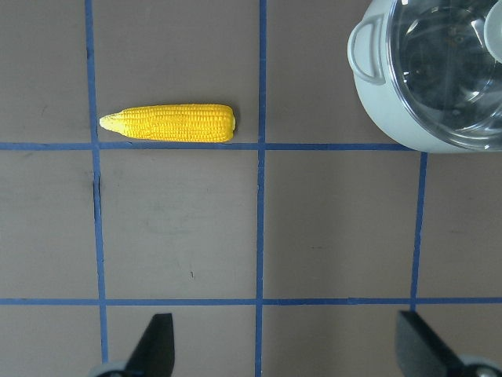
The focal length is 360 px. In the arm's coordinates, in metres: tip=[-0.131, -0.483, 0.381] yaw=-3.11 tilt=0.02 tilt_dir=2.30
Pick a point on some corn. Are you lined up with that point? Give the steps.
Corn: pixel (196, 123)
Where the gripper would land: (258, 197)
Offset right in the picture ≈ -0.081 m
Offset up in the picture ≈ 0.107 m
Picture right, in the arm's axes = (cos(yaw), sin(yaw)) = (cos(-3.11), sin(-3.11)) = (-1.000, -0.032)
Picture up, in the arm's axes = (-sin(yaw), cos(yaw)) = (0.032, -1.000)
Move = offset right × picture right + offset up × picture up = -0.081 × (-1.000, -0.032) + 0.107 × (0.032, -1.000) = (0.084, -0.104) m
New position = tip + move = (-0.131, -0.483) + (0.084, -0.104) = (-0.047, -0.587) m
Distance to move = √(0.084² + (-0.104)²) = 0.134 m
Lined up (within 0.02 m)? 0.134 ≥ 0.02, so no
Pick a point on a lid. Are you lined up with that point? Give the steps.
Lid: pixel (447, 72)
Where the gripper would land: (258, 197)
Offset right in the picture ≈ 0.248 m
Offset up in the picture ≈ 0.168 m
Picture right, in the arm's axes = (cos(yaw), sin(yaw)) = (cos(-3.11), sin(-3.11)) = (-1.000, -0.032)
Picture up, in the arm's axes = (-sin(yaw), cos(yaw)) = (0.032, -1.000)
Move = offset right × picture right + offset up × picture up = 0.248 × (-1.000, -0.032) + 0.168 × (0.032, -1.000) = (-0.243, -0.176) m
New position = tip + move = (-0.131, -0.483) + (-0.243, -0.176) = (-0.374, -0.659) m
Distance to move = √((-0.243)² + (-0.176)²) = 0.300 m
Lined up (within 0.02 m)? 0.300 ≥ 0.02, so no
